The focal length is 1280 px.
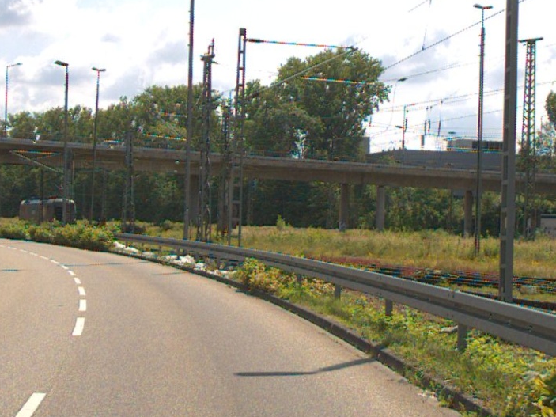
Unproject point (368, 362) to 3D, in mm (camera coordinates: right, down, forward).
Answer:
(998, 1614, 14016)

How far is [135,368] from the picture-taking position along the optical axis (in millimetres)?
13343

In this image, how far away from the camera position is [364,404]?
10813mm

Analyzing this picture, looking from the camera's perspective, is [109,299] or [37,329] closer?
[37,329]

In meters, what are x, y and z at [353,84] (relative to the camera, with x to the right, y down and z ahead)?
(2.44, -3.86, 41.69)

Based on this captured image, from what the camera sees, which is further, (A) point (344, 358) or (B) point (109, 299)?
(B) point (109, 299)

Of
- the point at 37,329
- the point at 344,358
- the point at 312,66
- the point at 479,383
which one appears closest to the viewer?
the point at 479,383

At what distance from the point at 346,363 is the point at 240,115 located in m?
26.7

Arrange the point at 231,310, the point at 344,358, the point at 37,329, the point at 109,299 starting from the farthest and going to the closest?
the point at 109,299, the point at 231,310, the point at 37,329, the point at 344,358

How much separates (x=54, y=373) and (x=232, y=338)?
4.14 m

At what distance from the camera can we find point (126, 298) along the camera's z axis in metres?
24.4

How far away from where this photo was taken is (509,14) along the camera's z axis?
19.2 meters

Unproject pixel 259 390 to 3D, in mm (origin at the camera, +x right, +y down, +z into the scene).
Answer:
(-176, 1583, 11628)

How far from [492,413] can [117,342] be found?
7.47 metres

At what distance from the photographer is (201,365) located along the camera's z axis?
45.2 feet

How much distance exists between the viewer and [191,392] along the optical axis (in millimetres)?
11538

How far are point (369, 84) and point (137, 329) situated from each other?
25.1 metres

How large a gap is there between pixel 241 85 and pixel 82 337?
78.9ft

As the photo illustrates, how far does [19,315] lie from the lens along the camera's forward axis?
20.3 m

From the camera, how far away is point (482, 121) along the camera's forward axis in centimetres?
6644

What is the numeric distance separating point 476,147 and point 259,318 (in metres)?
48.2

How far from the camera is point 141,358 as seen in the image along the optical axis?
14.3m

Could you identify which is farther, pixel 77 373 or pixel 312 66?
pixel 312 66
